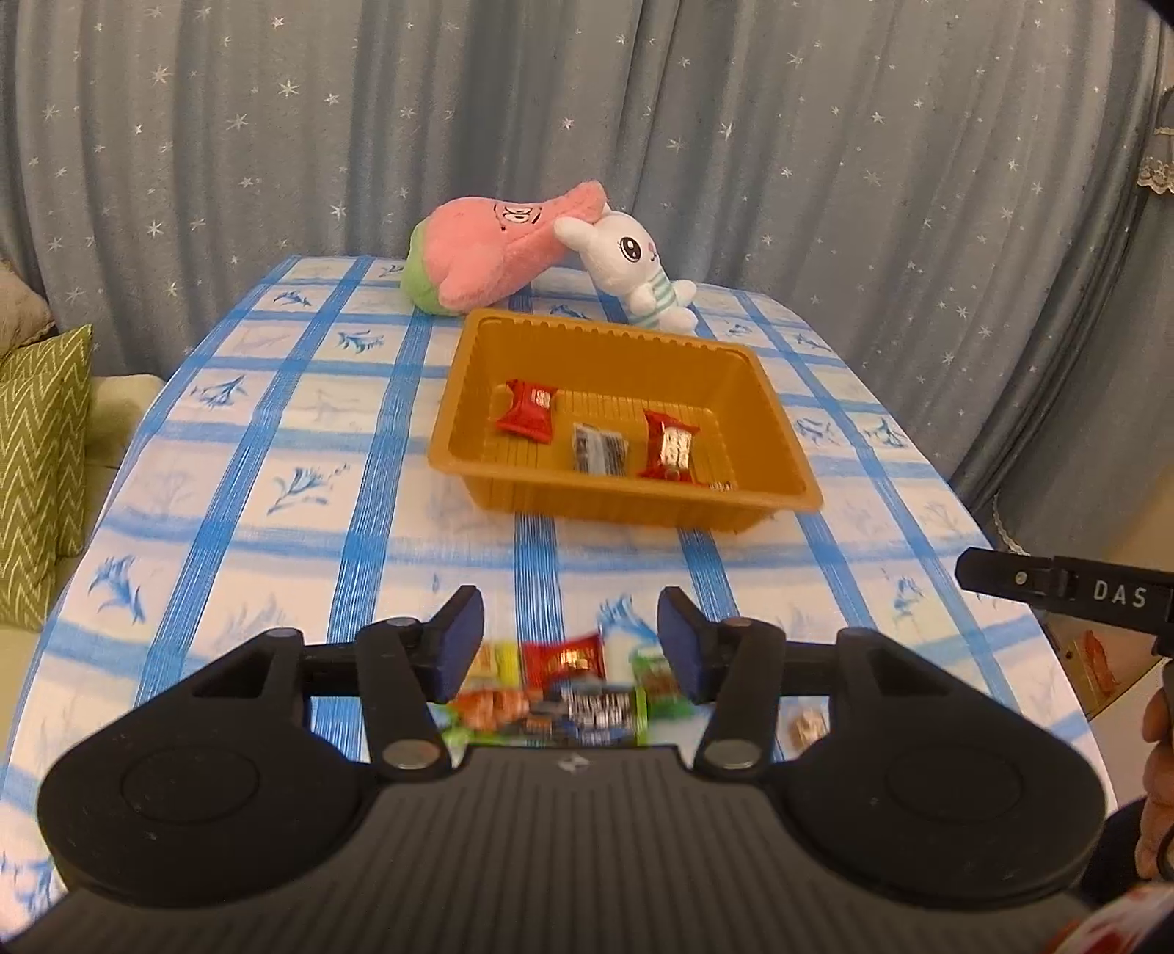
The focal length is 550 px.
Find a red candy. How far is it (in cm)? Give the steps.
Position in the image: (527, 419)
Edges: (522, 436), (536, 383)
Size in the image = √((536 - 522)² + (436 - 383)²) = 55 px
Actual size ≈ 4.9 cm
Depth = focal length · actual size / size in the image = 550 · 4.9 / 55 = 49.0 cm
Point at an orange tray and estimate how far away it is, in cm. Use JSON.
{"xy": [609, 372], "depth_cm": 51.1}
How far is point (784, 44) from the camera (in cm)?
63.4
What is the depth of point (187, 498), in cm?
34.4
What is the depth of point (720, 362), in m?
0.508
